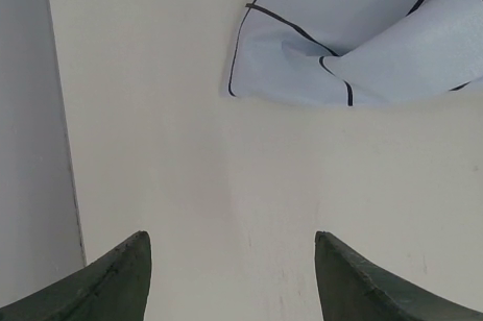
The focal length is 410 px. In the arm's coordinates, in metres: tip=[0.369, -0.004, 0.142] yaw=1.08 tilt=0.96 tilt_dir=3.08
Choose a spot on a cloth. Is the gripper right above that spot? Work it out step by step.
Cloth: at (352, 22)
Spot straight below the gripper: (335, 214)
Offset right in the image: about 0.013 m
Offset up in the image: about 0.116 m
Image right, in the arm's axes = (cos(yaw), sin(yaw)) = (cos(1.08), sin(1.08)) = (0.471, 0.882)
Image up, in the arm's axes = (-sin(yaw), cos(yaw)) = (-0.882, 0.471)
Move = offset right * image right + offset up * image up = 0.013 * (0.471, 0.882) + 0.116 * (-0.882, 0.471) = (-0.096, 0.066) m
New position = tip + move = (0.369, -0.004) + (-0.096, 0.066) = (0.273, 0.062) m
Distance to move = sqrt((-0.096)^2 + 0.066^2) = 0.116 m
Lined up (within 0.02 m)? 0.116 >= 0.02, so no
